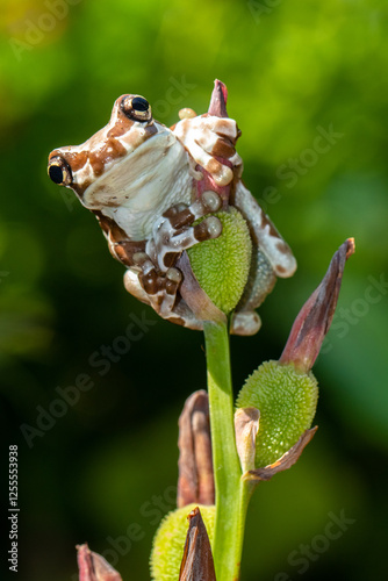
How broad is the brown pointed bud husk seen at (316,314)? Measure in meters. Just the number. 0.005
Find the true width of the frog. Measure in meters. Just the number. 0.028
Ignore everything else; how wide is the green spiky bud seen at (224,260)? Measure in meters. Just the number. 0.010
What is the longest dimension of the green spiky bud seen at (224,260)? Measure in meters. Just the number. 0.017
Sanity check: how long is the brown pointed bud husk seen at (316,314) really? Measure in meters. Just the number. 0.023
